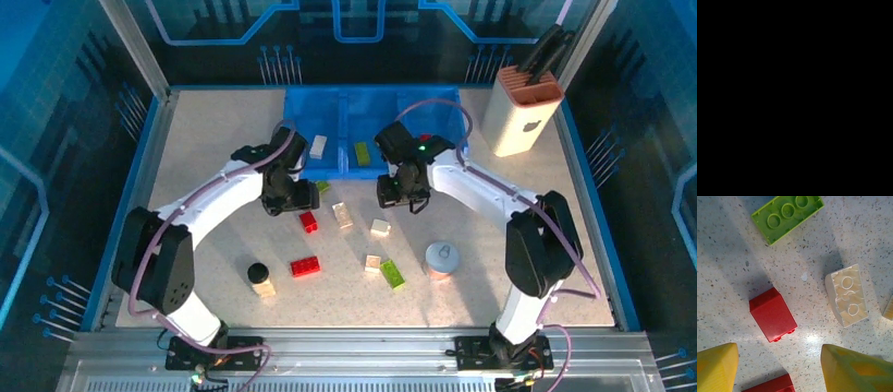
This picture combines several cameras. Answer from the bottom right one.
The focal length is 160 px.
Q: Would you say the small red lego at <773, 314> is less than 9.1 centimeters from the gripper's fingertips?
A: yes
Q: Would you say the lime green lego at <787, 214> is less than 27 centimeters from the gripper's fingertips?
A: yes
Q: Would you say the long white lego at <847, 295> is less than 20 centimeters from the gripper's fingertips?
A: yes
